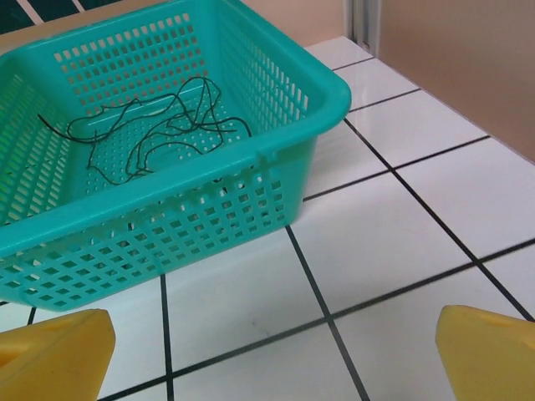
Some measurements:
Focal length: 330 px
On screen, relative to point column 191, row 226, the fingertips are lower.
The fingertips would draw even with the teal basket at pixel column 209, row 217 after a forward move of 10.8 centimeters.
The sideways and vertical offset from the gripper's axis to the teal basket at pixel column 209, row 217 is 3.8 centimeters left and 2.4 centimeters down.
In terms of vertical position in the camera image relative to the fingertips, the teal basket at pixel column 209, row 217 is further up.
